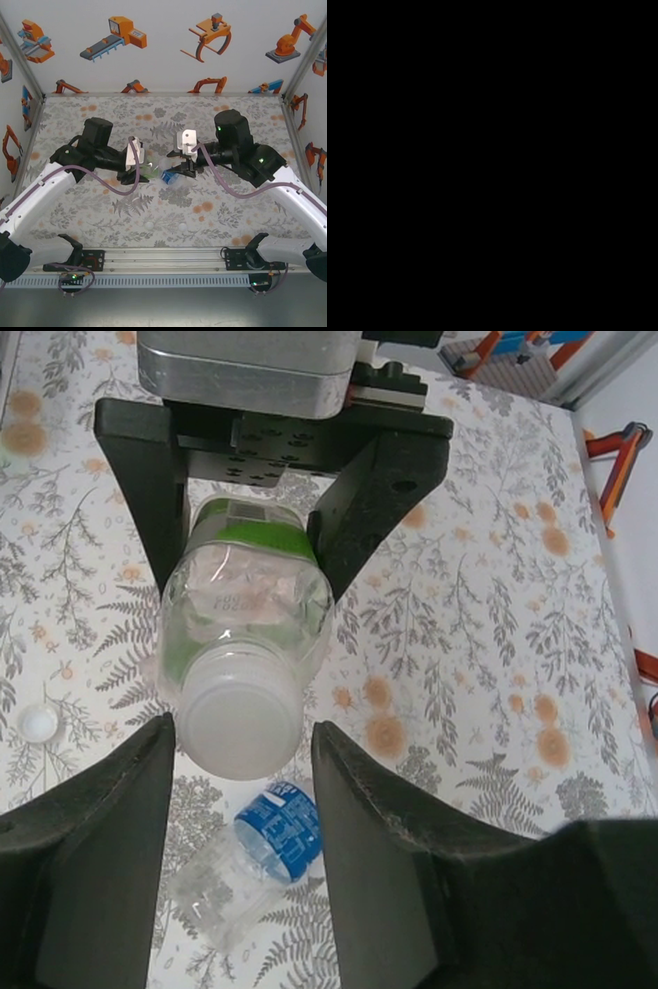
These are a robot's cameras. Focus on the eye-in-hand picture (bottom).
Which one's closer to the fingers, the white cap at (234, 719) or the blue-labelled bottle at (276, 836)?
the white cap
